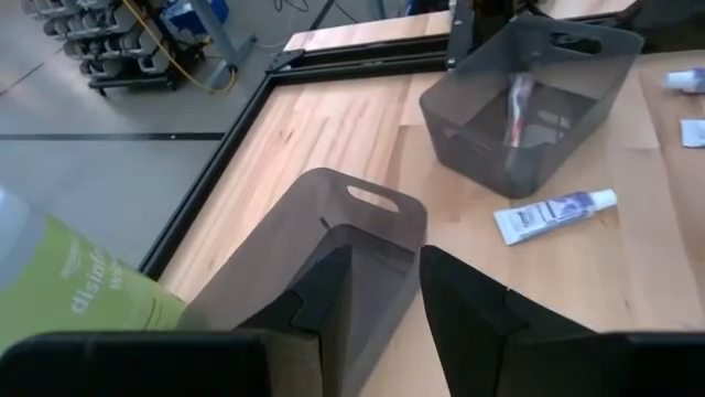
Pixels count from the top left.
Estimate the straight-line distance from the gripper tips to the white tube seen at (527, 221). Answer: Roughly 10.6 in
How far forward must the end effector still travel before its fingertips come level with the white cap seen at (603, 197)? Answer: Roughly 8.0 in
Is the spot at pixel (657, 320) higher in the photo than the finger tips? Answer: No
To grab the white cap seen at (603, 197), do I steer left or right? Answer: Right
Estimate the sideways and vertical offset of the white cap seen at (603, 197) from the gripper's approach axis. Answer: 8.3 in right and 2.0 in down
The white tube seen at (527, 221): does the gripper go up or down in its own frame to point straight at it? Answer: Down
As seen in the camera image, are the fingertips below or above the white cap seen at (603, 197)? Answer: Below
